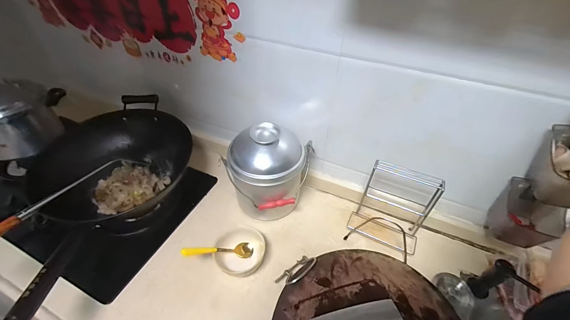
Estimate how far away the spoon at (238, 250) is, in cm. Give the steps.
Opposite edges: (181, 250), (253, 250)
True span parallel to the image plane ≈ 16.4 cm
Span in pixels = 253 − 181 = 72 px
Focal length ≈ 270 px
Distance = focal length × true span / span in pixels = 270 × 16.4 / 72 = 61.5 cm
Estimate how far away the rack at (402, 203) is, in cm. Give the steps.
Opposite edges: (412, 169), (379, 243)
True span parallel to the image plane ≈ 19.3 cm
Span in pixels = √((412 − 379)² + (243 − 169)²) = 81 px
Distance = focal length × true span / span in pixels = 270 × 19.3 / 81 = 64.3 cm
